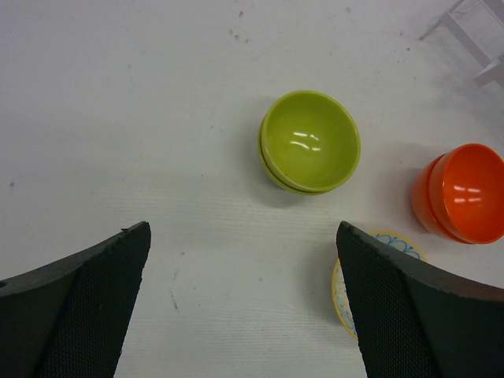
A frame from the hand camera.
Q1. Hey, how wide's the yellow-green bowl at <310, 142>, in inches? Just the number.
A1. 4.4

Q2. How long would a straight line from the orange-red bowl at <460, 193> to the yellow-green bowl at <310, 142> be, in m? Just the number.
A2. 0.200

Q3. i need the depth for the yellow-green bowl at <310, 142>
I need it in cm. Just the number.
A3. 37.3

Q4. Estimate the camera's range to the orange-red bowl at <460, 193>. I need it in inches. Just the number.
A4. 15.0

